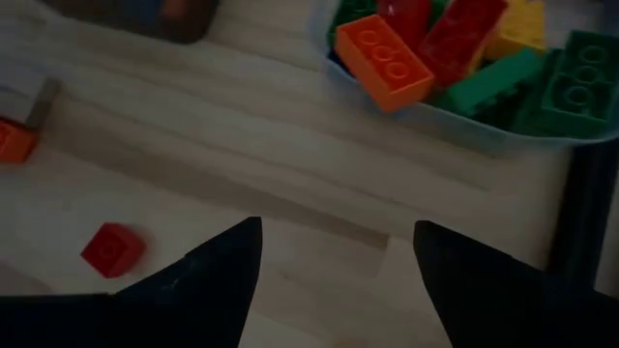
Counting the orange brick located at x=394, y=76 and the yellow brick located at x=518, y=34, how many lie further right in the image than the yellow brick located at x=518, y=34: one or none?

none

After mirroring the image left-to-right, would the small red brick located at x=112, y=251 sit to the right or left of the orange brick located at x=394, y=76?

right

Suppose the robot wants the small red brick located at x=112, y=251 to leave its view as fast as possible. Should it rotate the camera right or left?

right

A hand reaching in from which edge of the photo is less likely to knock the yellow brick located at x=518, y=34, left or right?

left

